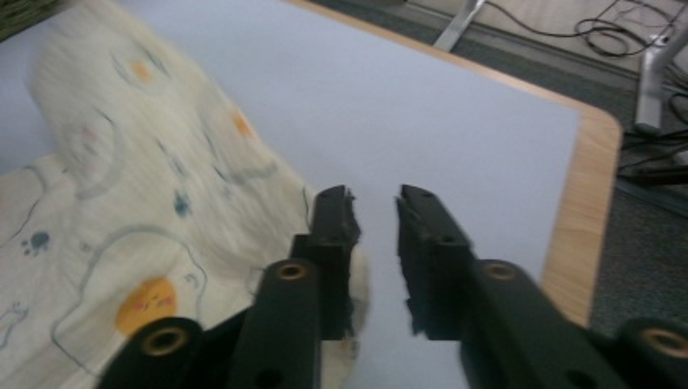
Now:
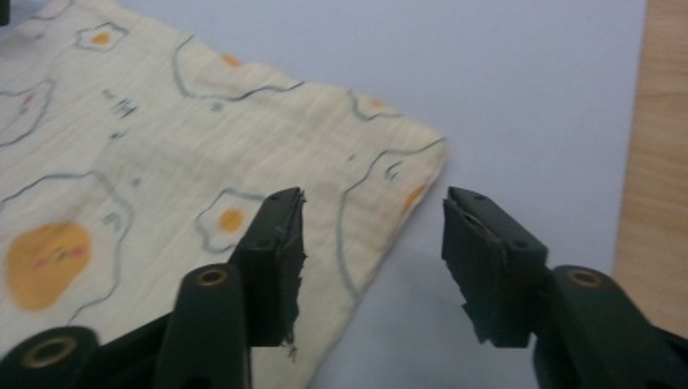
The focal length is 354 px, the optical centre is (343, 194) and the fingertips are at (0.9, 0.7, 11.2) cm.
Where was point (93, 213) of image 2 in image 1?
[178, 271]
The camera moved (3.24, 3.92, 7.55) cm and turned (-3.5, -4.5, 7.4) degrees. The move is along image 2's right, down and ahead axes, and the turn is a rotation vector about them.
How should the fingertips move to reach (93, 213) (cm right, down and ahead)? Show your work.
In image 1: (178, 271)
Lens distortion: small
Without the rotation = (178, 271) rotated by (3.5, 4.5, -7.4) degrees = (222, 265)
Disparity in x = 222 - 93 = 129 px
Pixels from centre = 222 - 343 = -121 px
Depth = (focal length · move right - pixels from centre · move ahead) / disparity = (354 · 3.24 - (-121) · 7.55) / 129 = (1146.96 - (-913.55)) / 129 = 2060.51 / 129 = 16.0 cm
Right of the camera = (x - centre x) · depth / focal length = (93 - 343) · 16.0 / 354 = -11.3 cm
Down from the camera = (y - centre y) · depth / focal length = (213 - 194) · 16.0 / 354 = 0.9 cm
Offset = (right, down, depth) - fingertips = (-11.3, 0.9, 16.0) - (0.9, 0.7, 11.2) = (-12.2, 0.2, 4.8) cm
Between the fingers? no
